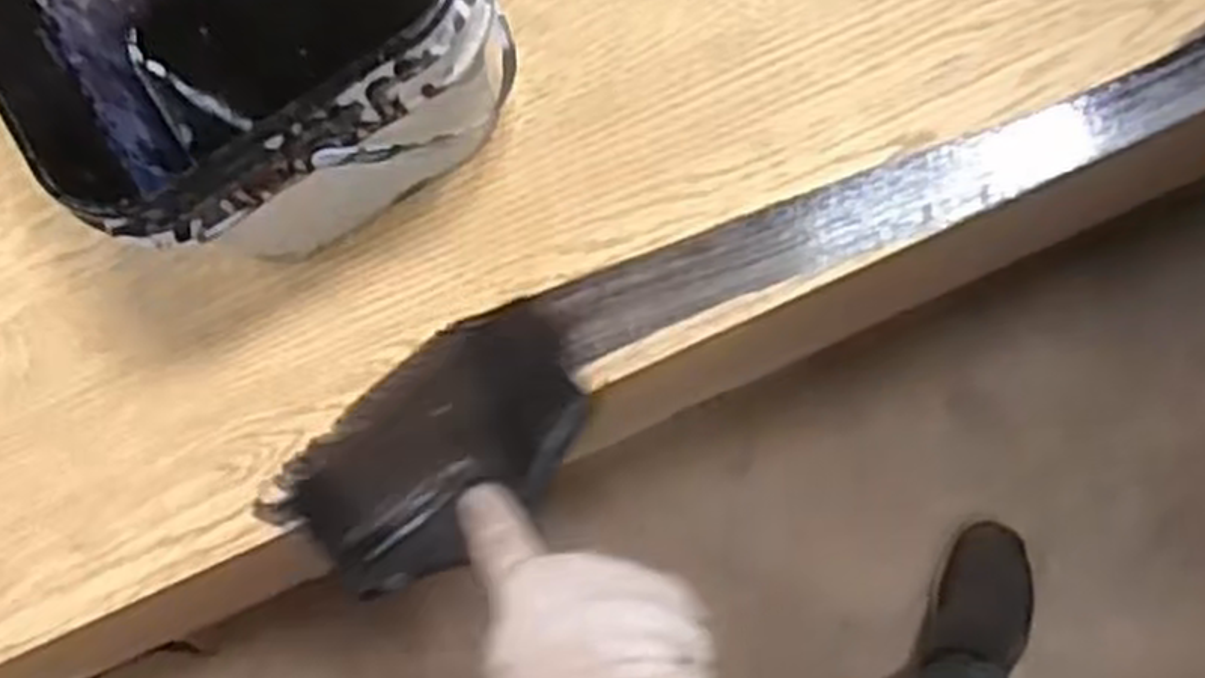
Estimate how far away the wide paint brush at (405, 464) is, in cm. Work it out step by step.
Edges: (269, 522), (543, 301)
Actual span across the view ~ 19.0 cm
Apparent span = sqrt((543 - 269)**2 + (522 - 301)**2) = 352 px
Focal length ~ 1210 px
Distance = focal length * actual span / apparent span = 1210 * 19.0 / 352 = 65.3 cm
